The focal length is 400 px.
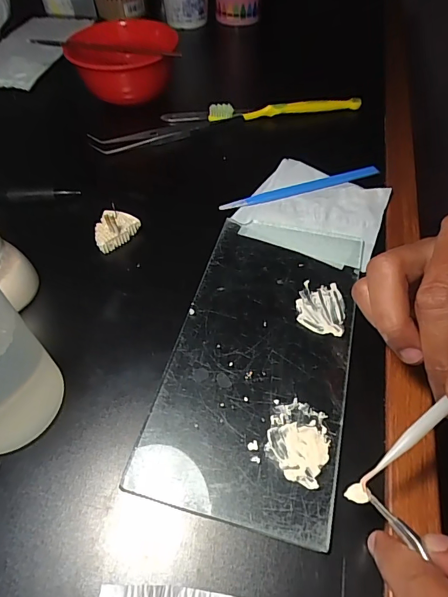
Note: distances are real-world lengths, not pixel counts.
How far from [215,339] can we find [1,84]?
395 mm

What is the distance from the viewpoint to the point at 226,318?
0.26 metres

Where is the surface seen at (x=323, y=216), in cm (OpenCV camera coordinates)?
(7.6, -6.3, 30.8)

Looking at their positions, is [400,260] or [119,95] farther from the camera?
[119,95]

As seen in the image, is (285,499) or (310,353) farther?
(310,353)

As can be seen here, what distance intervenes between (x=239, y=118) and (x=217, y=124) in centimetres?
2.3

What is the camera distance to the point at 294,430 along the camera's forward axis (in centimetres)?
20.9

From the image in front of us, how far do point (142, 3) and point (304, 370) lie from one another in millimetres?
589

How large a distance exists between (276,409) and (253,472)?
0.04m

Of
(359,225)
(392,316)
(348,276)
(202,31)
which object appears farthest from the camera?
(202,31)

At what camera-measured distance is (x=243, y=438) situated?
208mm

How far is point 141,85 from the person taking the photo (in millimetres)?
381

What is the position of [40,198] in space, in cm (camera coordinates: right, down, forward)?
(-14.9, -8.1, 32.6)

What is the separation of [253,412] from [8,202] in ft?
0.85

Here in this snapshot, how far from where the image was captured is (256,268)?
0.28 metres

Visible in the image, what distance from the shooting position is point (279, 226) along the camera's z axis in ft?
0.99

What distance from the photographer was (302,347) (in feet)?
0.79

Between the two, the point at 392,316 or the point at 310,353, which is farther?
the point at 310,353

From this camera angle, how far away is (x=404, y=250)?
0.658ft

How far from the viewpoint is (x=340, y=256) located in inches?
11.12

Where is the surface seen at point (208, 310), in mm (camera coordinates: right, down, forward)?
(-10, 7, 258)

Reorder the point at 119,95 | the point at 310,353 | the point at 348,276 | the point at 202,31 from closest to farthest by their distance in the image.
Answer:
the point at 310,353
the point at 348,276
the point at 119,95
the point at 202,31
